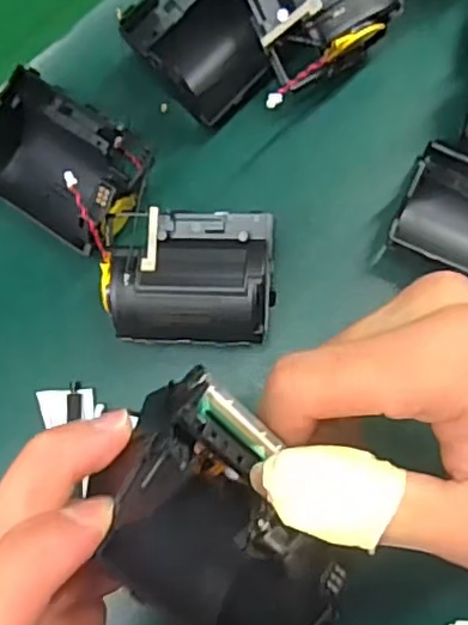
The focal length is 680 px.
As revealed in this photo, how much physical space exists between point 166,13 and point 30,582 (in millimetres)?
254

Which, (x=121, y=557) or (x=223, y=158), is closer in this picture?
(x=121, y=557)

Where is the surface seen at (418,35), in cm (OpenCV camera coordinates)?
(8.0, -11.9, 32.2)

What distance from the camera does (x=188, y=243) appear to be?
0.926 feet

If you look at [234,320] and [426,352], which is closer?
[426,352]

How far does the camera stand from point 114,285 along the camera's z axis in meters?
0.275

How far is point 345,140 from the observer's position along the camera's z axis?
1.055 ft

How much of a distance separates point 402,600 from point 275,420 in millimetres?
147

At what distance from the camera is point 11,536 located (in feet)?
0.458

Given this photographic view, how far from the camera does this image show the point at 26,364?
31.3 cm

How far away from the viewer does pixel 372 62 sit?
324mm

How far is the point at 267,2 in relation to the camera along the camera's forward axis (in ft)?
0.984

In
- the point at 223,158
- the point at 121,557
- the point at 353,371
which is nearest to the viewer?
the point at 121,557

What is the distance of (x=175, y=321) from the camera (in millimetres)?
275

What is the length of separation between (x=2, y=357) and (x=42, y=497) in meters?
0.168

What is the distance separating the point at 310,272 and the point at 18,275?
0.449 feet

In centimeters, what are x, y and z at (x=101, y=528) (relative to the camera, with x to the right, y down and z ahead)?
(-3.0, 4.9, 14.8)

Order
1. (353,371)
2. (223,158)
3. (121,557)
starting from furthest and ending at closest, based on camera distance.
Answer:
(223,158), (353,371), (121,557)

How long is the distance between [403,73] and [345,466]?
0.688ft

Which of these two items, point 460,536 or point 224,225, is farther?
point 224,225

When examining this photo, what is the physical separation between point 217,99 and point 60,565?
0.757 ft

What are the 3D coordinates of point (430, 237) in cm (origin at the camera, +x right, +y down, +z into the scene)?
(8.6, -3.1, 31.2)

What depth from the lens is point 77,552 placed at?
0.143 m
